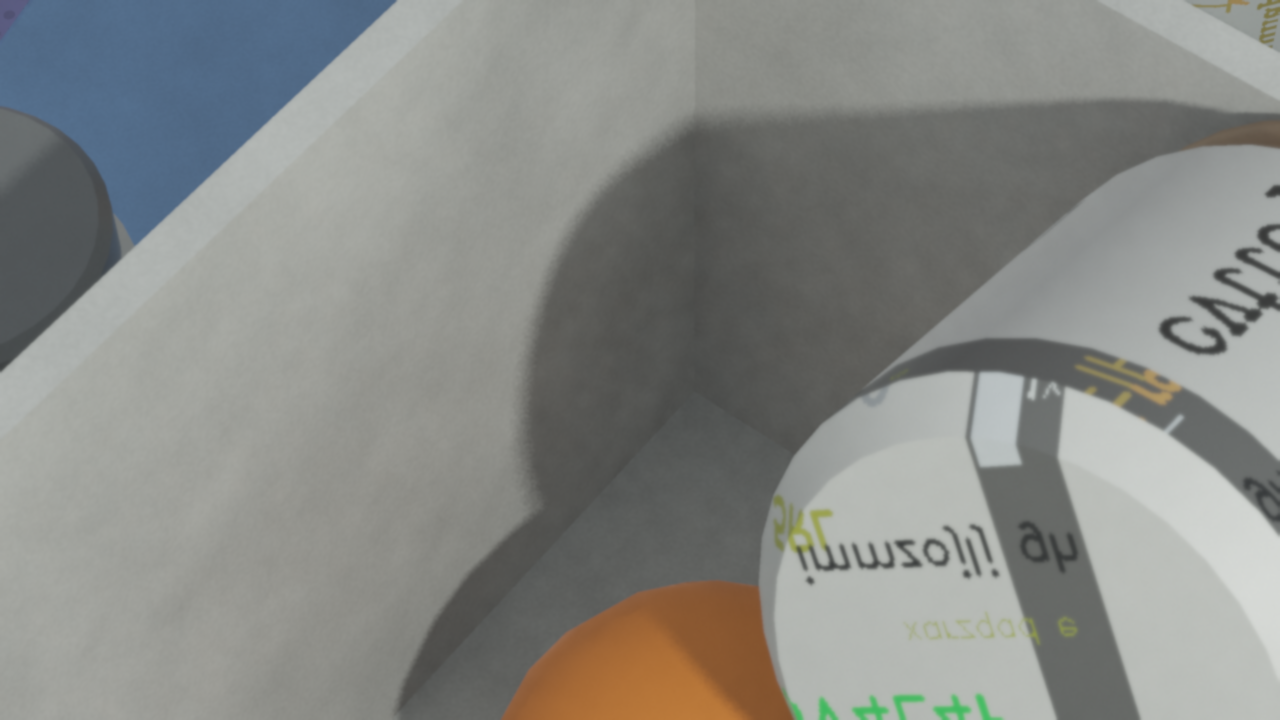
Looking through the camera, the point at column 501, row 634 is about 25.1 inches away.
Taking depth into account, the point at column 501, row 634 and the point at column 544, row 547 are 0.8 inches apart.
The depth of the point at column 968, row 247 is 22.5 inches.
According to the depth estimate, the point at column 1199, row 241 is 17.6 inches from the camera.
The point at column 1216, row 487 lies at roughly 16.1 inches from the camera.
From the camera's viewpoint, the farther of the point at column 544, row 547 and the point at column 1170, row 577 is the point at column 544, row 547.
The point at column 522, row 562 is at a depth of 25.2 inches.
